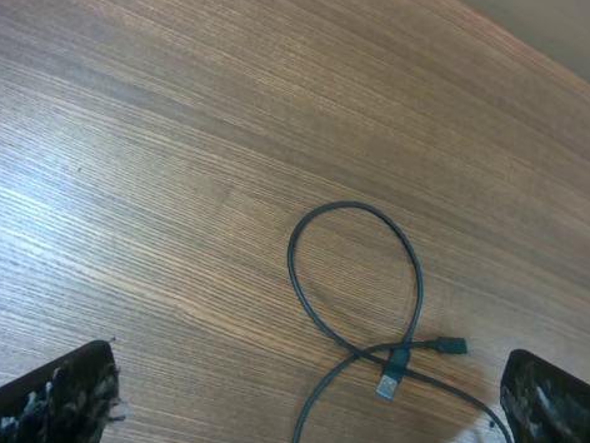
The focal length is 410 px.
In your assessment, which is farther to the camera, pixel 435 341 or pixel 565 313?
pixel 565 313

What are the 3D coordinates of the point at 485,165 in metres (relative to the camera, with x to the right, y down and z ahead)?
(0.180, -0.052, 0.373)

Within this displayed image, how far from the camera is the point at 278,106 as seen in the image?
32.8 centimetres

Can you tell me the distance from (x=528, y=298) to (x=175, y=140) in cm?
32.9

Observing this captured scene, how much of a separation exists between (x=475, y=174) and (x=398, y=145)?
0.269 feet

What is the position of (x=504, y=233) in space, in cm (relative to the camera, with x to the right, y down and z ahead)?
(19.3, 1.1, 36.2)

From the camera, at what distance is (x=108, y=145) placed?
287mm

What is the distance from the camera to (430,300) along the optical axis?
0.329 m

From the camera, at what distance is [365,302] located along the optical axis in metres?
0.313

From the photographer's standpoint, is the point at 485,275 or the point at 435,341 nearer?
the point at 435,341

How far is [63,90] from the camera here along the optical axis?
0.287 m

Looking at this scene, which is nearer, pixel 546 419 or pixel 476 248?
pixel 546 419

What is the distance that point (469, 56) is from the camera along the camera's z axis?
0.396 meters

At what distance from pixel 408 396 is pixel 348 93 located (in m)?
0.252

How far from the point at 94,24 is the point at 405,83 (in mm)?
258

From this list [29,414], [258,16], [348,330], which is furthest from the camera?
[258,16]

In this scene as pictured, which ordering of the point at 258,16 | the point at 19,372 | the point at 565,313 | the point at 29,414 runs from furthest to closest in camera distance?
1. the point at 565,313
2. the point at 258,16
3. the point at 19,372
4. the point at 29,414

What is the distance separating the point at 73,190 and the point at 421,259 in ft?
0.871

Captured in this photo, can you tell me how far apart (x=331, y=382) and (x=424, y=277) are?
0.374 feet

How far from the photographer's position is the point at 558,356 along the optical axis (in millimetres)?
351

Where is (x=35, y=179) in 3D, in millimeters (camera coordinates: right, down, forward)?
(-169, -27, 271)

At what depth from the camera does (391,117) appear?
1.167 feet

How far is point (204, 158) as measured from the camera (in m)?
0.304
